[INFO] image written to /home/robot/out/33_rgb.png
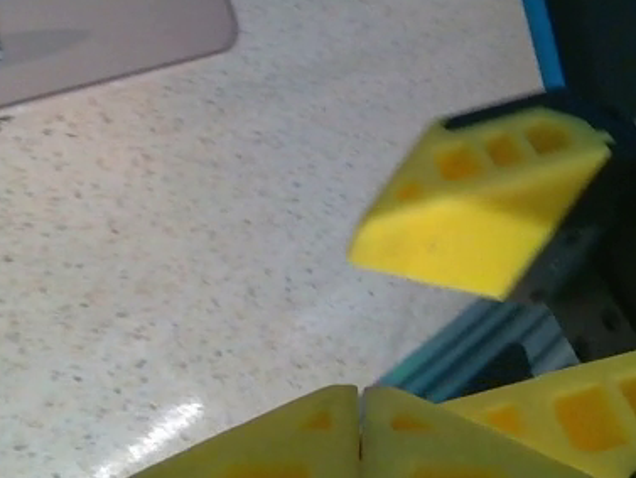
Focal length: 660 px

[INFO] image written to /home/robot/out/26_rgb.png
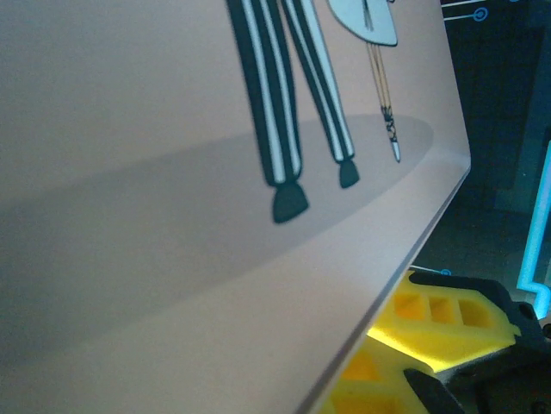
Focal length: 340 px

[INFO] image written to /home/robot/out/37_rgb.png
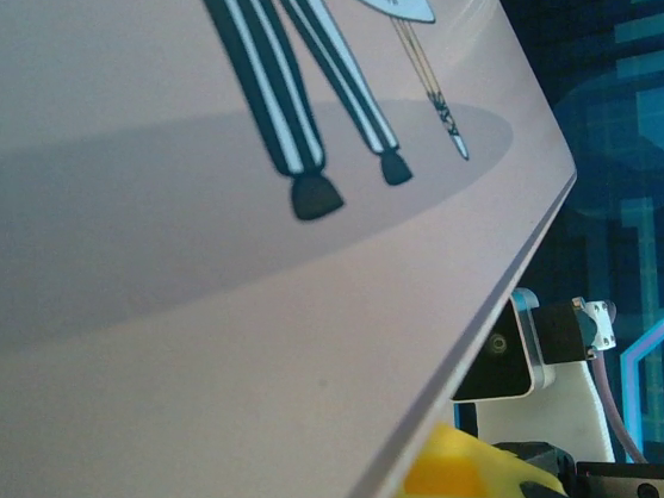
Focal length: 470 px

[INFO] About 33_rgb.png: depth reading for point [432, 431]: 0.08 meters
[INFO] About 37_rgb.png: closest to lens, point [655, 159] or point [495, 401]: point [495, 401]
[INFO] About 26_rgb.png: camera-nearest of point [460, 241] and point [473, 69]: point [473, 69]
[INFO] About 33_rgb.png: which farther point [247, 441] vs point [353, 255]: point [353, 255]
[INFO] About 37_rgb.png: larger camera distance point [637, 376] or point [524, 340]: point [637, 376]
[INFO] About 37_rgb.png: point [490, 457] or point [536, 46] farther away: point [536, 46]
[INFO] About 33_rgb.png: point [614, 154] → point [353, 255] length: 0.07 meters
